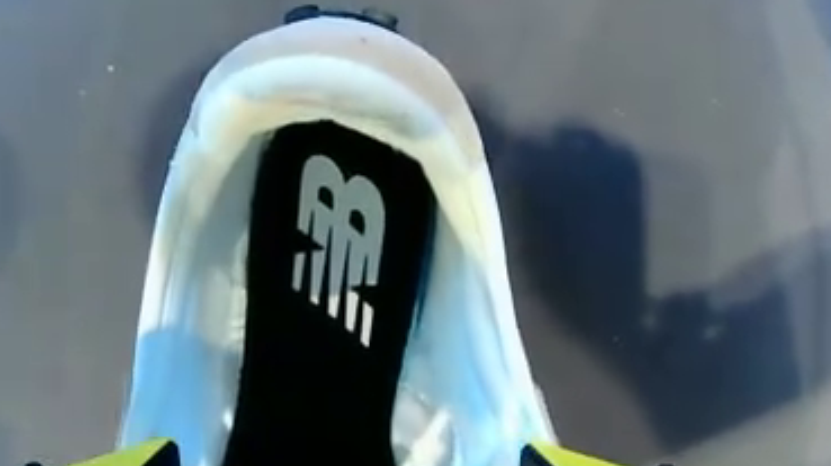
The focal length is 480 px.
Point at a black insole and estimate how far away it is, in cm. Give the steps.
Position in the image: (323, 325)
Opposite edges: (245, 325), (409, 337)
Span in pixels = √((409 − 245)² + (337 − 325)²) = 164 px
Actual span ≈ 5.4 cm
Distance from the camera = focal length × actual span ÷ span in pixels = 480 × 5.4 ÷ 164 = 15.8 cm
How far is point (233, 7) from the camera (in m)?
0.177
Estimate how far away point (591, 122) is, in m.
0.182
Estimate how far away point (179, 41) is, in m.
0.179
